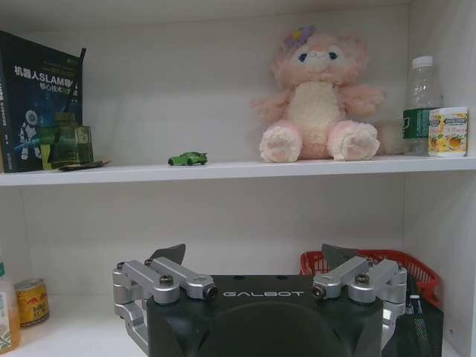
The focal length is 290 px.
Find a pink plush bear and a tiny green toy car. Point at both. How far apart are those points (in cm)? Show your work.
Pink plush bear: at (317, 67), depth ≈ 54.9 cm
Tiny green toy car: at (190, 158), depth ≈ 52.9 cm
Difference in the image plane ≈ 29.3 cm
Depth difference = 54.9 − 52.9 = 2.0 cm
Distance = √(difference in the image plane² + depth difference²) = √(29.3² + 2.0²) = 29.4 cm
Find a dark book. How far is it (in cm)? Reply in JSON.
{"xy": [39, 74], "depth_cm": 59.3}
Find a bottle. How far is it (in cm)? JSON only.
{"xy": [424, 91], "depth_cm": 52.5}
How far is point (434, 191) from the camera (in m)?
0.563
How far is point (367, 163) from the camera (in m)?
0.451
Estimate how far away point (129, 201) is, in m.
0.732
